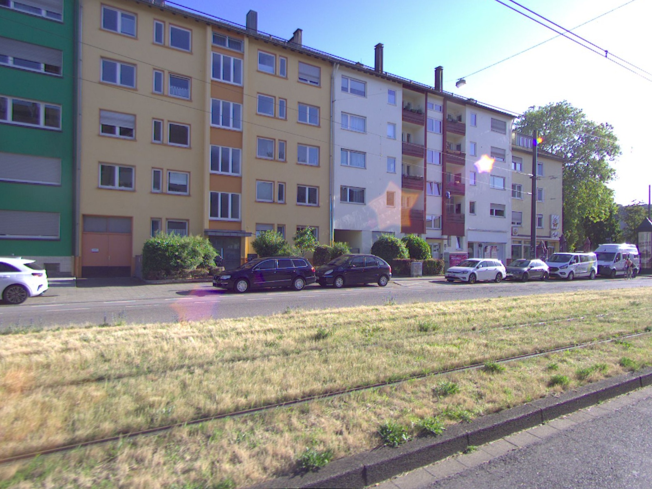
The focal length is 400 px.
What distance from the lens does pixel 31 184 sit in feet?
67.0

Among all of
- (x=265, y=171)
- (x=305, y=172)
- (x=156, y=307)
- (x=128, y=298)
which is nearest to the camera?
(x=156, y=307)

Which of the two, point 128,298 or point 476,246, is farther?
point 476,246

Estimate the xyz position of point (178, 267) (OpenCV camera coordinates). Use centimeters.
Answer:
(-880, 133, 2374)

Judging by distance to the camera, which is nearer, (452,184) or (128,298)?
(128,298)

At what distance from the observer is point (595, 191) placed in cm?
5411

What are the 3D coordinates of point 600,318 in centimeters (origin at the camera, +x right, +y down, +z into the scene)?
(541, 140, 806)

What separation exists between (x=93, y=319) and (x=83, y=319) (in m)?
0.20

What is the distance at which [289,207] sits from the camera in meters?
28.5

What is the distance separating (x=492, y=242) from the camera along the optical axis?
134 ft

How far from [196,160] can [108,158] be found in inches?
195

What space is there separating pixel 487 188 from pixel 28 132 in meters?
37.5

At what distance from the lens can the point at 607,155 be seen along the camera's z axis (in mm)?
53389

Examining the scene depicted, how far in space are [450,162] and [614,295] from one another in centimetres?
2833

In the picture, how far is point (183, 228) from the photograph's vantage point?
2478 cm

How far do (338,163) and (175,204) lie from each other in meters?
12.7

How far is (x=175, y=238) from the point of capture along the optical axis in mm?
20341

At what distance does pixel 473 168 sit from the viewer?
39.5 metres

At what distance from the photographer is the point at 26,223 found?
20.4m

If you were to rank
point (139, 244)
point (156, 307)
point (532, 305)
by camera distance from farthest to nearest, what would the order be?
point (139, 244)
point (156, 307)
point (532, 305)

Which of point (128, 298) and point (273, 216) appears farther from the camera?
point (273, 216)

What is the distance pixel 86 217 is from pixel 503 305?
21544 mm

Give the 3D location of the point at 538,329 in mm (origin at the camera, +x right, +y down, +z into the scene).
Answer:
(3607, 1389, 6917)
